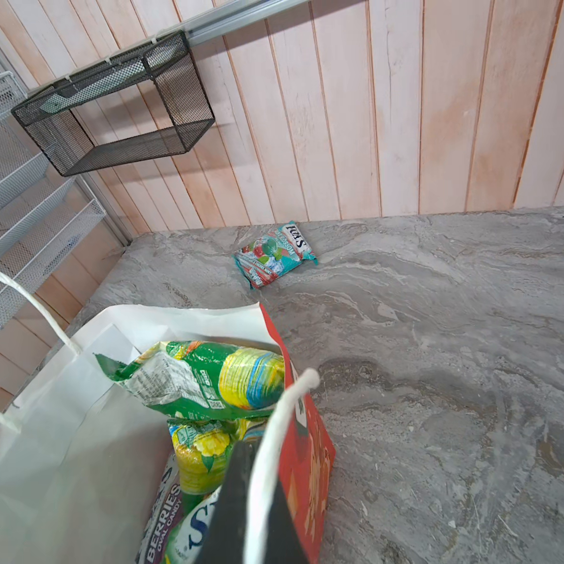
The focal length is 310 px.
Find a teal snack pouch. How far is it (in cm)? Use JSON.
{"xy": [278, 251], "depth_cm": 59.8}
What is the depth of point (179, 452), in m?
0.249
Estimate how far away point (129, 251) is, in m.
0.880
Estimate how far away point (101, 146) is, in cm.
67.1
